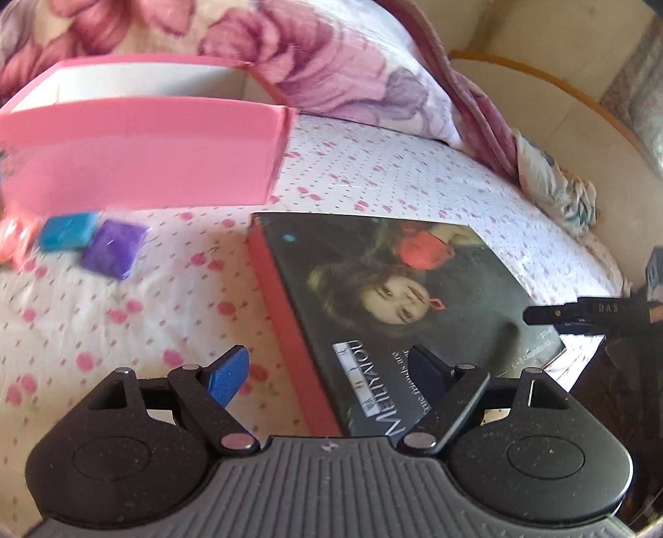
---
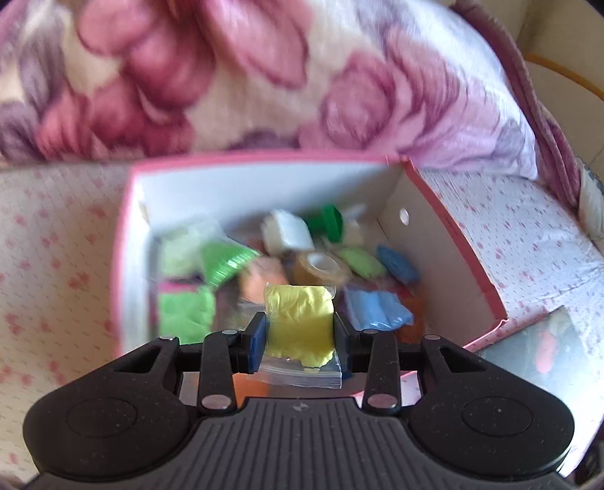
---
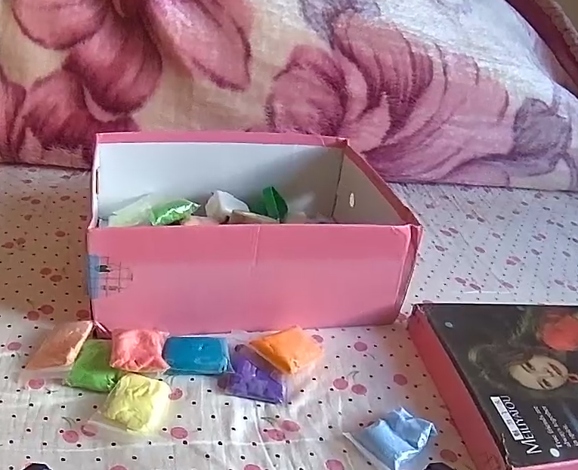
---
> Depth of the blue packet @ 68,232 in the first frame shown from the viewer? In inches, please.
Close to 7.0 inches.
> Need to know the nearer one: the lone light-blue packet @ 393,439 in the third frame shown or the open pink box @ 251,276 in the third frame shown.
Pretty sure it's the lone light-blue packet.
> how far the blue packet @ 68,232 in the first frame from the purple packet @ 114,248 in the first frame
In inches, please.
It's about 1.8 inches.
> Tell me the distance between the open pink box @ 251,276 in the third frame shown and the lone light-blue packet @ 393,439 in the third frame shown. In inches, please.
The distance is about 6.9 inches.
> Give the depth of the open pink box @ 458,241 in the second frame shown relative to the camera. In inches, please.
I'd estimate 9.3 inches.
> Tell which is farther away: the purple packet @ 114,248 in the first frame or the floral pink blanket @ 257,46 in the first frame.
The floral pink blanket lies farther out.
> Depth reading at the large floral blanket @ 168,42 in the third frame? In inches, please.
Somewhere near 26.9 inches.
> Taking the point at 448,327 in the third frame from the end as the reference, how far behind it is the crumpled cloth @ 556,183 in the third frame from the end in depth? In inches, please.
Depth difference is 21.3 inches.
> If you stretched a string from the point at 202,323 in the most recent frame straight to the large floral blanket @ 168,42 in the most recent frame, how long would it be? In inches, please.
Close to 15.4 inches.
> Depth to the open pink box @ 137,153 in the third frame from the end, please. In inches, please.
8.1 inches from the camera.
